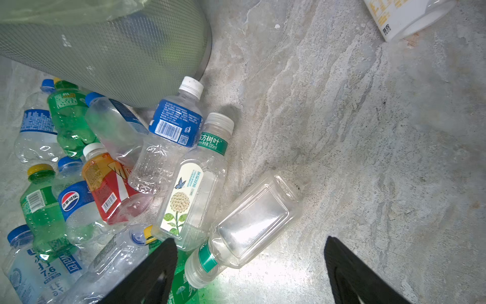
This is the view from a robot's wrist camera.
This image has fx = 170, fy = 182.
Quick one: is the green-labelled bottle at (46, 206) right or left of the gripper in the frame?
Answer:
left
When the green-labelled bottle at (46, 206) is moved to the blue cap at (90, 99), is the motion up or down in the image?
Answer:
up
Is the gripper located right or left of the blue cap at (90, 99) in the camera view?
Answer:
right
